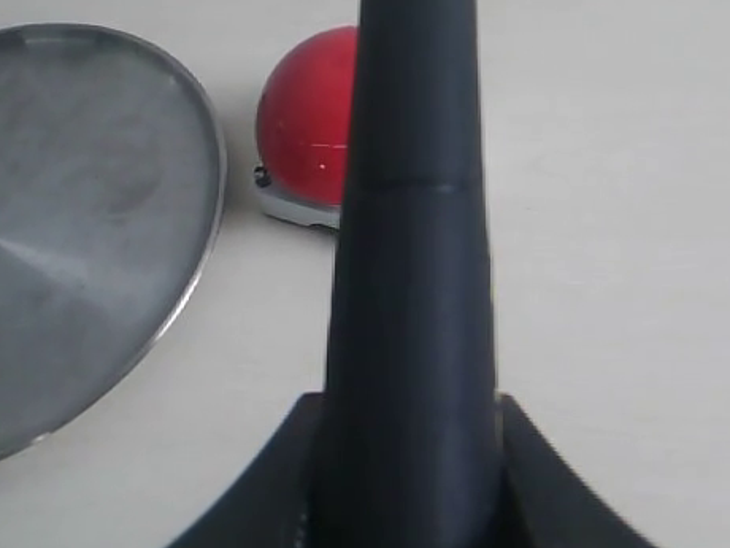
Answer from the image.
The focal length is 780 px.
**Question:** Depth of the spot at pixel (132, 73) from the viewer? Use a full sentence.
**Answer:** From the lens, the spot at pixel (132, 73) is about 437 millimeters away.

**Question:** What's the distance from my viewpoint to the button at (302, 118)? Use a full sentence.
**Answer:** In camera coordinates, the button at (302, 118) has a depth of 327 millimeters.

